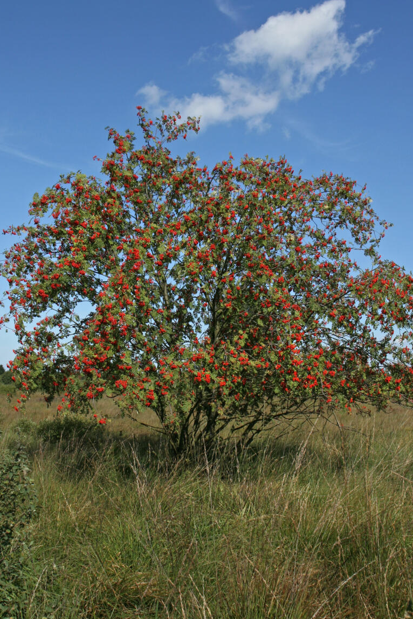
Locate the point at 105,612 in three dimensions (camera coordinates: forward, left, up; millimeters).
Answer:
(3321, 692, -2069)

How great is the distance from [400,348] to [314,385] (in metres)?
1.59

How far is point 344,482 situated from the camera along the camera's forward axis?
5004 mm

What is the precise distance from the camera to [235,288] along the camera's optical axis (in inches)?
243

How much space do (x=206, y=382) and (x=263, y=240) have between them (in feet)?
6.50

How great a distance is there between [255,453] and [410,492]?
2.54m

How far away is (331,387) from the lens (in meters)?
6.20

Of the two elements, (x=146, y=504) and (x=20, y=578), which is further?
(x=146, y=504)

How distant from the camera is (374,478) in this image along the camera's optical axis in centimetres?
510

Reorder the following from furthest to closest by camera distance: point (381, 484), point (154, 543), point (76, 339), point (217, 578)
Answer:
1. point (76, 339)
2. point (381, 484)
3. point (154, 543)
4. point (217, 578)

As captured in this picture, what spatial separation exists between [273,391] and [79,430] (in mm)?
5682

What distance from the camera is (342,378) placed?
6.17m

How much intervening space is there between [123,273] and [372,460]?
3.81 meters

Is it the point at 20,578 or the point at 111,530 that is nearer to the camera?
the point at 20,578

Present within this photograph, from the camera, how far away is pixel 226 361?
230 inches

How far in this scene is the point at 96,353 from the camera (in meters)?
5.79

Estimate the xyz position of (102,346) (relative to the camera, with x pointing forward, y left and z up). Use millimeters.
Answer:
(5747, 1242, -439)

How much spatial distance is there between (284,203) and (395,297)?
196 cm

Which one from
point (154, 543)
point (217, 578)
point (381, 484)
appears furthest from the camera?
point (381, 484)

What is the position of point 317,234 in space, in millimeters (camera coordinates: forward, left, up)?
(7091, -1615, 1106)

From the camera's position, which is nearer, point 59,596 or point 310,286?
point 59,596

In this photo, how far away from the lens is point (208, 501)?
184 inches

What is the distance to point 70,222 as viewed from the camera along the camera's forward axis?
661 centimetres
